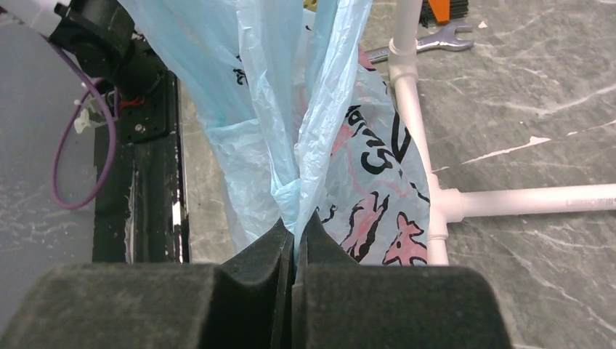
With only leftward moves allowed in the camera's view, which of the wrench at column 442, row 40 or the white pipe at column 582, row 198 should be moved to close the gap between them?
the white pipe

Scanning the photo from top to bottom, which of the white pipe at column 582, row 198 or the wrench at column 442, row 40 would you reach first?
the wrench

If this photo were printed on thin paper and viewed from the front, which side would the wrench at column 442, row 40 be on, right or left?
right

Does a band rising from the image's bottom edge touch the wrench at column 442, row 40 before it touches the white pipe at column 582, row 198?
no

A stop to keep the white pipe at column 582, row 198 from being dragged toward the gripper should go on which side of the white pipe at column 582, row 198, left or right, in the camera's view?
left

